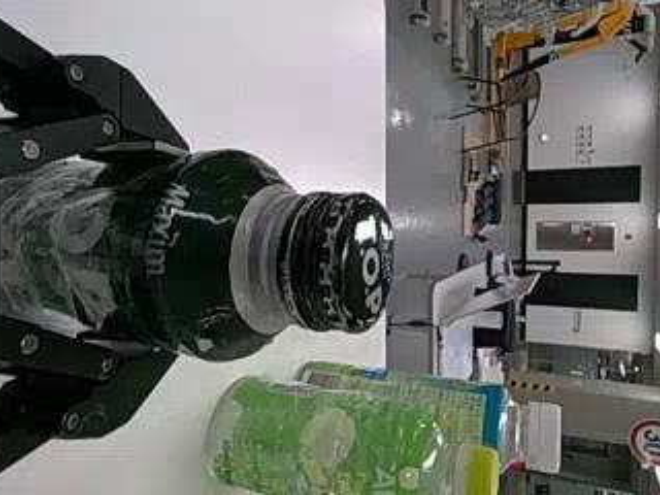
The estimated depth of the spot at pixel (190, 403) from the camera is 10 in.
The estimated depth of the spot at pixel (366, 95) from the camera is 17 in.
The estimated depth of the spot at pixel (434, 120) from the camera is 145 in.
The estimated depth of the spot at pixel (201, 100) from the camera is 10 in.
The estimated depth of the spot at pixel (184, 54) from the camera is 9 in.
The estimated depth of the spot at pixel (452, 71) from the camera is 156 in.
